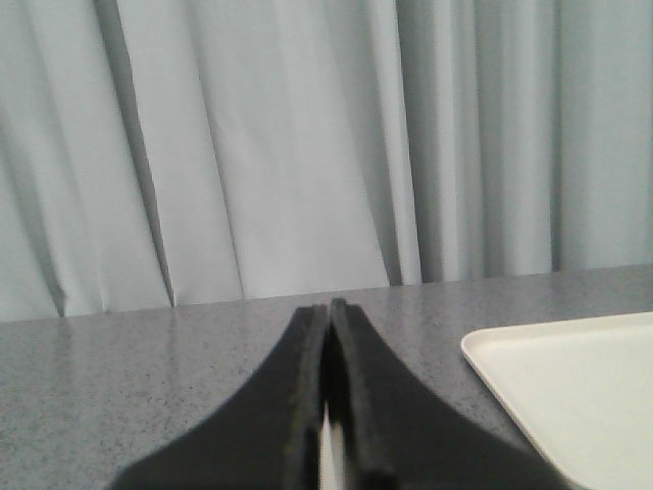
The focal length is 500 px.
Report the depth value at the spot at (148,121).
A: 58.7cm B: 102.4cm
A
Which has the larger distance to the camera, the spot at (364,213) or the spot at (54,410)?
A: the spot at (364,213) B: the spot at (54,410)
A
How much is the distance from the spot at (148,121) to the spot at (294,111)?
A: 17.2cm B: 36.0cm
A
How much distance lies between the spot at (118,246) and the spot at (54,410), point to point?
A: 25.5cm B: 45.2cm
A
Judging from the image, how far is the spot at (623,205) from the spot at (223,244)?
A: 132.1cm B: 82.3cm C: 31.9cm D: 51.3cm
D
What's the depth to the spot at (118,246)?
A: 61.7cm B: 22.3cm C: 37.1cm
A
What is the depth value of the spot at (223,244)?
A: 38.1cm B: 62.6cm C: 23.2cm D: 103.0cm
B
